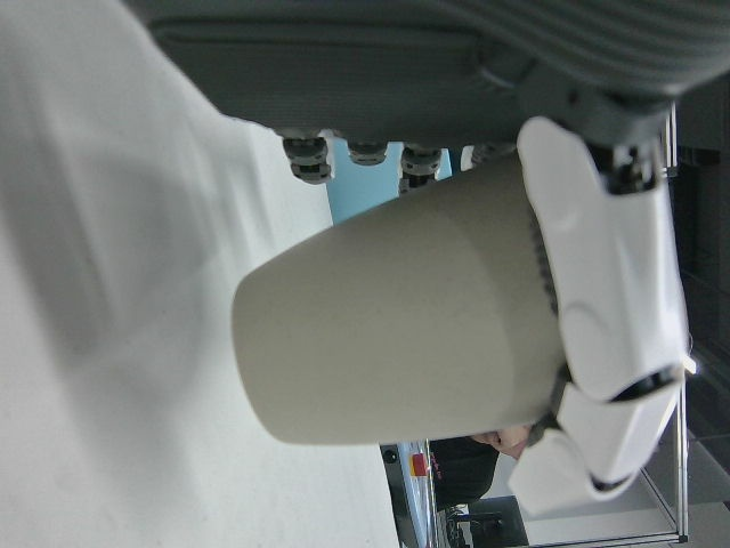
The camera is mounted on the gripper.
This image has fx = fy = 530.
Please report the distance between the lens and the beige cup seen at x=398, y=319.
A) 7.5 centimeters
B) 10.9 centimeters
B
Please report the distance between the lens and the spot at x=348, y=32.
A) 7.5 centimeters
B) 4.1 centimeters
A
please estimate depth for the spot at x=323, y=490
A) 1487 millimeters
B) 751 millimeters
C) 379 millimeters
C
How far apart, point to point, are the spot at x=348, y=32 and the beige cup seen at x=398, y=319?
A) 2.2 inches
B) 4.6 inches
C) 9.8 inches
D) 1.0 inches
A
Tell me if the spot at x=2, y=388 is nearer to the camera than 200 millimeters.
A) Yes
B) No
A
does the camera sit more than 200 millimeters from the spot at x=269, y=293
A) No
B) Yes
A
